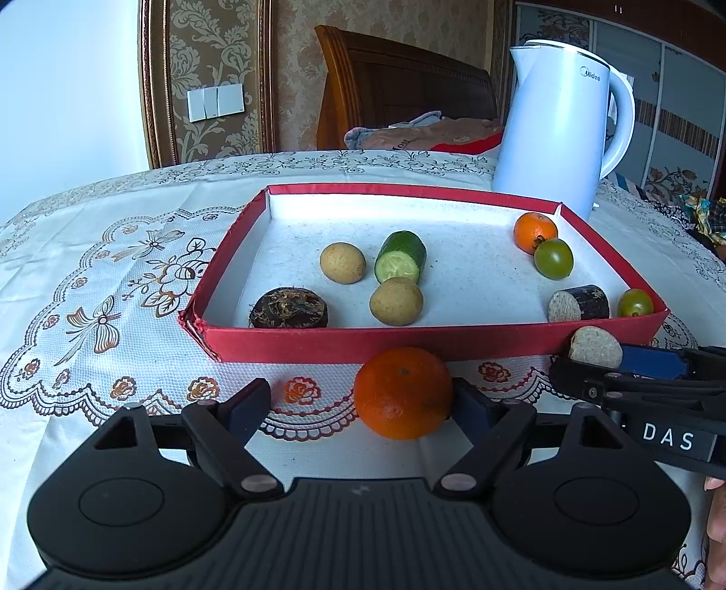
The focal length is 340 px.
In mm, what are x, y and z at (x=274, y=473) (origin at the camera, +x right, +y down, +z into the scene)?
(-37, 74, 130)

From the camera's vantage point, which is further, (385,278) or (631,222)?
(631,222)

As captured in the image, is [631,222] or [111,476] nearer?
[111,476]

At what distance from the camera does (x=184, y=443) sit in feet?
0.28

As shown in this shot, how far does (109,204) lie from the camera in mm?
380

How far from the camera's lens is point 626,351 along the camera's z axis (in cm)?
15.2

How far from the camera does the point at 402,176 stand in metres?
0.45

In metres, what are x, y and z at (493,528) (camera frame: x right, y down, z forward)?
(0.023, 0.039, 0.046)

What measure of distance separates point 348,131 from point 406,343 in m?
1.07

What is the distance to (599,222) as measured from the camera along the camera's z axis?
38.7 centimetres

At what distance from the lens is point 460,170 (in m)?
0.50

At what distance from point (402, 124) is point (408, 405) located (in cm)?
140.9

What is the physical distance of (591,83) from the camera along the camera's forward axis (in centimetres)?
26.8

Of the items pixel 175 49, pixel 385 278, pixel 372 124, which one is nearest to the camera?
pixel 385 278

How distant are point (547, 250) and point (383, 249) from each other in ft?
0.45

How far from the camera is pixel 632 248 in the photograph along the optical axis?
33.2cm

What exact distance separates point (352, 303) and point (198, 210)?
24.3 cm

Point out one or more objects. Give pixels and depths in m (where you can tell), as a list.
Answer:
- loose orange (402, 393): 0.132 m
- lace-patterned cloth (114, 282)
- red tray (409, 343): 0.164 m
- white electric kettle (558, 127): 0.315 m
